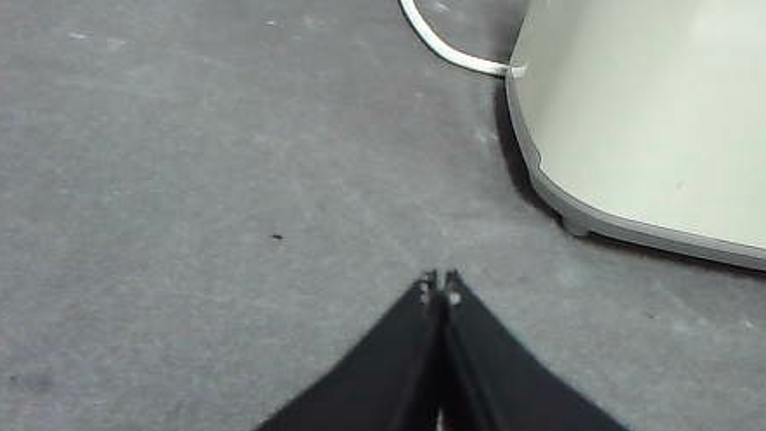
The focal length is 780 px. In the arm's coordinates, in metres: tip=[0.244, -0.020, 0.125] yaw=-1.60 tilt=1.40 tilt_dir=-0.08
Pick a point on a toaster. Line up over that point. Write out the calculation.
Toaster: pixel (742, 73)
Going straight down, the gripper lands: below the picture
Offset right in the picture ≈ 0.120 m
Offset up in the picture ≈ 0.175 m
Picture right, in the arm's axes = (cos(yaw), sin(yaw)) = (cos(-1.60), sin(-1.60)) = (-0.029, -1.000)
Picture up, in the arm's axes = (-sin(yaw), cos(yaw)) = (1.000, -0.029)
Move = offset right × picture right + offset up × picture up = 0.120 × (-0.029, -1.000) + 0.175 × (1.000, -0.029) = (0.172, -0.125) m
Target = tip + move = (0.244, -0.020) + (0.172, -0.125) = (0.416, -0.145) m
Length of the move = √(0.172² + (-0.125)²) = 0.213 m
Lined up before the move (within 0.02 m)? 0.213 ≥ 0.02, so no
